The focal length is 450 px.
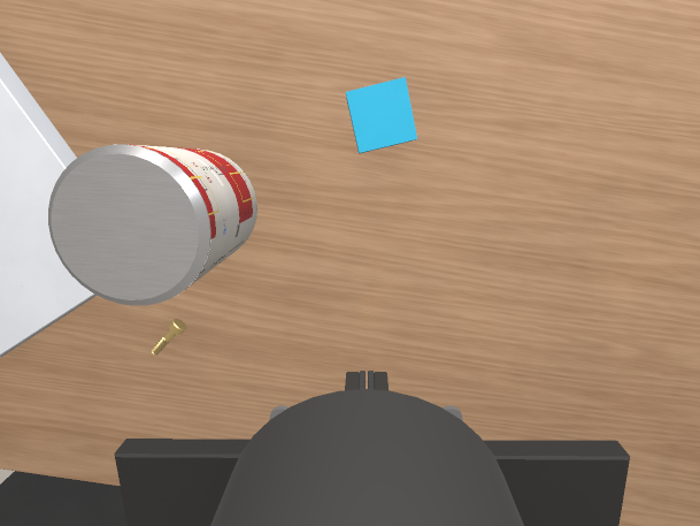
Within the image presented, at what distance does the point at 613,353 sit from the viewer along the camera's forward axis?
0.330 metres

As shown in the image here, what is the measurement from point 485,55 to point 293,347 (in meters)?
0.235

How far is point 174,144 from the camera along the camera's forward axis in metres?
0.301

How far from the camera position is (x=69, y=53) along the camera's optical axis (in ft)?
0.948

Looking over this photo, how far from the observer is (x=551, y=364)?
13.10 inches

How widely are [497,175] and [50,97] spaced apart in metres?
0.298

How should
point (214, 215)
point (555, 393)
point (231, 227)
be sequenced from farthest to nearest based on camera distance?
point (555, 393)
point (231, 227)
point (214, 215)

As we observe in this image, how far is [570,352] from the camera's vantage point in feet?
1.084

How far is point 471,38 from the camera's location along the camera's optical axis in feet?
0.934

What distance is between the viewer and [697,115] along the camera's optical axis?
0.293 metres

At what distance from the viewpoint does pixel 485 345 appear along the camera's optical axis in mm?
330

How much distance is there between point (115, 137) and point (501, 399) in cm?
32.9

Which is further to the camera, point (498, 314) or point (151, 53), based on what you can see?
point (498, 314)

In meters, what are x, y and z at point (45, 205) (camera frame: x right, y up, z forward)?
(-0.195, 0.037, 0.290)

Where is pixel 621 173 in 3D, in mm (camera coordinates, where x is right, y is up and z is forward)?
(181, 60, 302)

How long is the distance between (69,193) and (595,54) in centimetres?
30.9

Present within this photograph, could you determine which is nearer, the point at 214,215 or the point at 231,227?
the point at 214,215
